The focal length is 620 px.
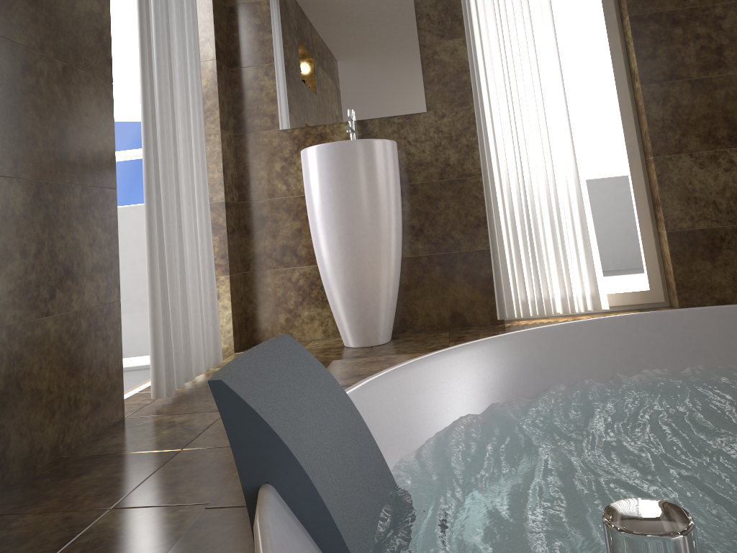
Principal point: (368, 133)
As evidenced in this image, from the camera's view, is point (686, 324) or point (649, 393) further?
point (686, 324)

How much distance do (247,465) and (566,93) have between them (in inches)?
105

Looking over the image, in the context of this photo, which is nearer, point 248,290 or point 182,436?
point 182,436

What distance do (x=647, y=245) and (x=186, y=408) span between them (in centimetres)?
223

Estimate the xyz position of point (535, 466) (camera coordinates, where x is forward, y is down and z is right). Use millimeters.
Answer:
(1007, 538, 270)

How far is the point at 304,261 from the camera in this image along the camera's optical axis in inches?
123

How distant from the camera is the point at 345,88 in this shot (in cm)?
323

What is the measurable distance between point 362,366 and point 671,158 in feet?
6.55

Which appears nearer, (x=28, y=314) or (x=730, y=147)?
(x=28, y=314)

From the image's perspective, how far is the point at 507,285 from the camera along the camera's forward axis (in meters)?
2.93

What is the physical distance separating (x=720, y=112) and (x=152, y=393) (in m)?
2.75

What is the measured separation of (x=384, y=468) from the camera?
1.00 m

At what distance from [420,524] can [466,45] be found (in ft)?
8.42

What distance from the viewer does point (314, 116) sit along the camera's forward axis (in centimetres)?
323

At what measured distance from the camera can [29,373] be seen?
1.53m

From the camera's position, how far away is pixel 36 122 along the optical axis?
167 centimetres

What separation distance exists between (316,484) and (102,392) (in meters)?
1.36

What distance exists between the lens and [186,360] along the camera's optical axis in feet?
7.44

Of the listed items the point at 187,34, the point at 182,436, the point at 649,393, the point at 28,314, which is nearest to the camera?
the point at 649,393

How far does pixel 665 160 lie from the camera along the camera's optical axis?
9.78 feet

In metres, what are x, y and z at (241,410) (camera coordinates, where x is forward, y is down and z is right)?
(0.75, 0.33, -0.15)

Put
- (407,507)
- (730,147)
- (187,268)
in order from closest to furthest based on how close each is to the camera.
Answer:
(407,507), (187,268), (730,147)

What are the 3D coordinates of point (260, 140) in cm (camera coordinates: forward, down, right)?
(325, 4, -56)
